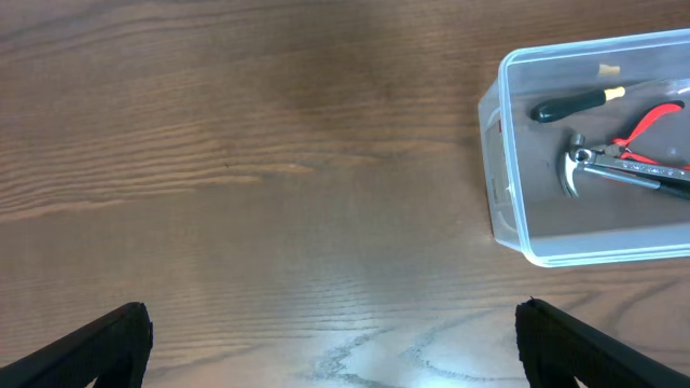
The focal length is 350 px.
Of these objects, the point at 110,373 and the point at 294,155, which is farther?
the point at 294,155

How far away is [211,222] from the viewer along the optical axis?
400mm

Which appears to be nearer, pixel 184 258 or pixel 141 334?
pixel 141 334

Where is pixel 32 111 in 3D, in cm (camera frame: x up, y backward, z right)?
(10.0, -41.7, -37.9)

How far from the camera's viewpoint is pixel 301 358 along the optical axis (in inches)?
15.23

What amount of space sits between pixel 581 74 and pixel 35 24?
24.62 inches

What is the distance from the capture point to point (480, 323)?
381mm

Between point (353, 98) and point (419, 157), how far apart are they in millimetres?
102

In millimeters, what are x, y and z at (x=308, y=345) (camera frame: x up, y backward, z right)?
(-167, -387, -43)

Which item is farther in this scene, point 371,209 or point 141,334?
point 371,209

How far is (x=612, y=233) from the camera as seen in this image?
0.381 m

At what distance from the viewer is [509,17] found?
0.401m

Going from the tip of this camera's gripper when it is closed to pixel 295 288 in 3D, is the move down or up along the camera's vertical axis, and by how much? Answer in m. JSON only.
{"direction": "down", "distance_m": 0.071}

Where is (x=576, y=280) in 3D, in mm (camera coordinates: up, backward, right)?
(-94, -380, 250)

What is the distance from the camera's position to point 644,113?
38.3 cm

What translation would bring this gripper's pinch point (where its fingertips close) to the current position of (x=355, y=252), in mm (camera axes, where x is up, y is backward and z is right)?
(-31, -296, 9)

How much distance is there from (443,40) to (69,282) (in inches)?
20.37

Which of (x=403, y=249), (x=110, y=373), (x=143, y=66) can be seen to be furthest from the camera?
(x=143, y=66)

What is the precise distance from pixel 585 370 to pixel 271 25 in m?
0.439

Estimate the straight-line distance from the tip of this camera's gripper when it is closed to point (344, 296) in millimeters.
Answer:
304

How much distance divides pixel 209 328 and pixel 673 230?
52.3 centimetres

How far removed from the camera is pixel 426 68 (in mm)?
401

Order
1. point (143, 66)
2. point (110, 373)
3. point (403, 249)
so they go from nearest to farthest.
point (110, 373) < point (403, 249) < point (143, 66)

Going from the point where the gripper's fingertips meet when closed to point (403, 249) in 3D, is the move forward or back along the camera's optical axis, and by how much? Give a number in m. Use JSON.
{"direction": "forward", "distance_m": 0.294}

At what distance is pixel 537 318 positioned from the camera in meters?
0.083

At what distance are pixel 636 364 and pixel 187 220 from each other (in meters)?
0.413

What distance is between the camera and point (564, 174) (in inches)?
14.89
